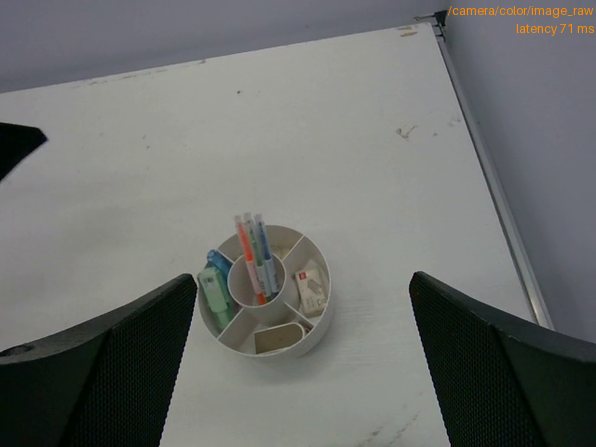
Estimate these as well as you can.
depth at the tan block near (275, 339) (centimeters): 40.3
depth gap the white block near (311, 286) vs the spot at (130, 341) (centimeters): 34.8
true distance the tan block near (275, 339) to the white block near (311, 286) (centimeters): 7.7
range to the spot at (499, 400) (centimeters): 8.1
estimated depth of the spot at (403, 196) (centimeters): 53.0
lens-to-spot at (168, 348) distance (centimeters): 11.9
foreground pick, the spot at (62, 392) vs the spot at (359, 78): spot at (62, 392)
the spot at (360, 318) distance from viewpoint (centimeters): 46.0
